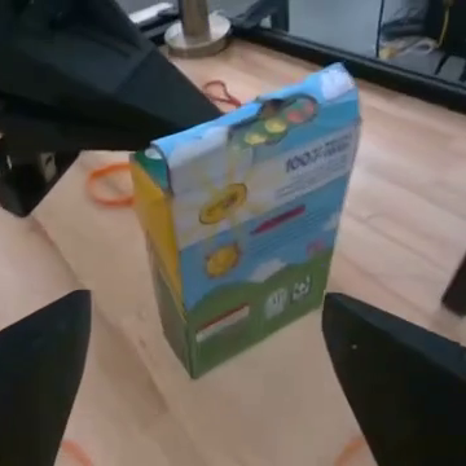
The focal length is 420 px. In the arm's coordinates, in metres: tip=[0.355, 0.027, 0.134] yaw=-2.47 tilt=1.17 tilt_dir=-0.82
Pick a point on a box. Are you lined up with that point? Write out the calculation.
Box: pixel (250, 212)
Where the gripper would land, going straight down: below the image
Offset right in the image: about 0.013 m
Offset up in the image: about 0.038 m
Image right, in the arm's axes = (cos(yaw), sin(yaw)) = (cos(-2.47), sin(-2.47)) = (-0.783, -0.622)
Image up, in the arm's axes = (-sin(yaw), cos(yaw)) = (0.622, -0.783)
Move = offset right * image right + offset up * image up = 0.013 * (-0.783, -0.622) + 0.038 * (0.622, -0.783) = (0.013, -0.038) m
New position = tip + move = (0.355, 0.027) + (0.013, -0.038) = (0.368, -0.011) m
Distance to move = sqrt(0.013^2 + (-0.038)^2) = 0.040 m
Lined up (within 0.02 m)? 0.040 >= 0.02, so no
